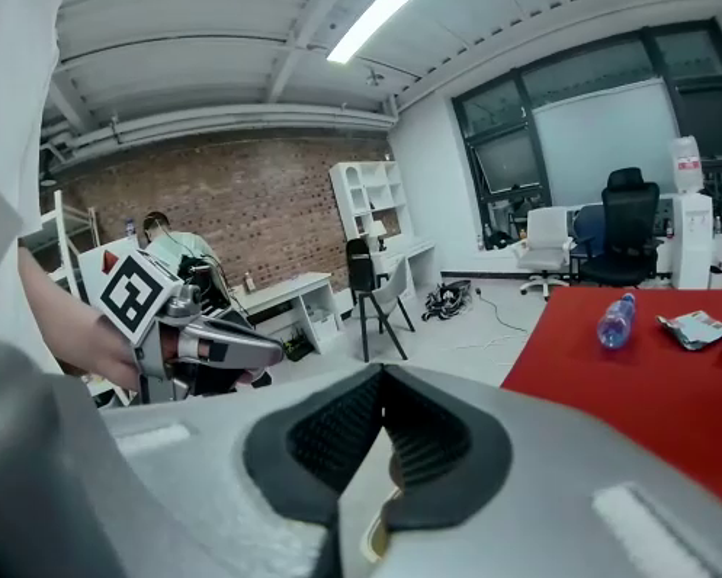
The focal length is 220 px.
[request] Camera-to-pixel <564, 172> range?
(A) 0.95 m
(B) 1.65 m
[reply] (B) 1.65 m
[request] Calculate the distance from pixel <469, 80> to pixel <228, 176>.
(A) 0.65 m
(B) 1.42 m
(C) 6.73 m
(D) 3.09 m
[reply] (D) 3.09 m
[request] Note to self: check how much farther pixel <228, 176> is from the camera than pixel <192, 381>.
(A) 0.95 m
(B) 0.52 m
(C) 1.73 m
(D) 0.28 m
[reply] (C) 1.73 m
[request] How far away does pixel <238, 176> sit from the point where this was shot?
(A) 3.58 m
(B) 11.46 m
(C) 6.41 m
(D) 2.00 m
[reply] (D) 2.00 m
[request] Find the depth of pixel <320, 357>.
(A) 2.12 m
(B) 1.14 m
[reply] (A) 2.12 m
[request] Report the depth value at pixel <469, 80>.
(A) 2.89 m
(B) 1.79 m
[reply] (B) 1.79 m
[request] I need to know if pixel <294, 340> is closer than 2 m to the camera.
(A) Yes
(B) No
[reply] (B) No
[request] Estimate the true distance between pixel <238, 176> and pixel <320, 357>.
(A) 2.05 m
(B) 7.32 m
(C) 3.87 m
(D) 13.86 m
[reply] (A) 2.05 m
